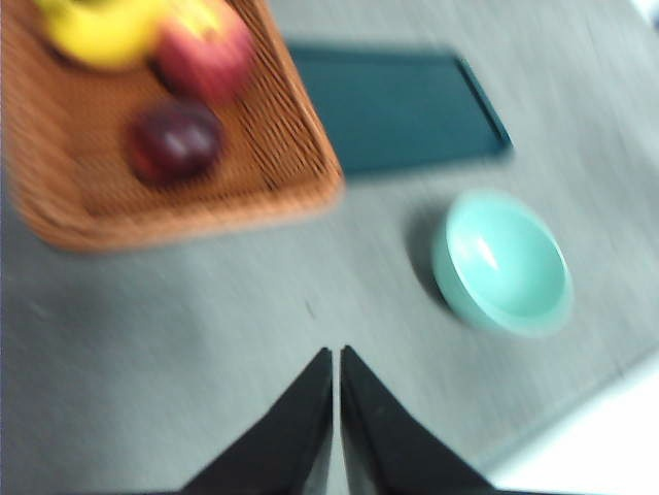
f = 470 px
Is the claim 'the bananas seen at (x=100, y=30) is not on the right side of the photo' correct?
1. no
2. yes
2
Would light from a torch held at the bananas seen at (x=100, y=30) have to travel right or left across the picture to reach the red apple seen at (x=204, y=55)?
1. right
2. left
1
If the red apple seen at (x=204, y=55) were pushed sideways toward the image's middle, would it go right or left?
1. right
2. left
1
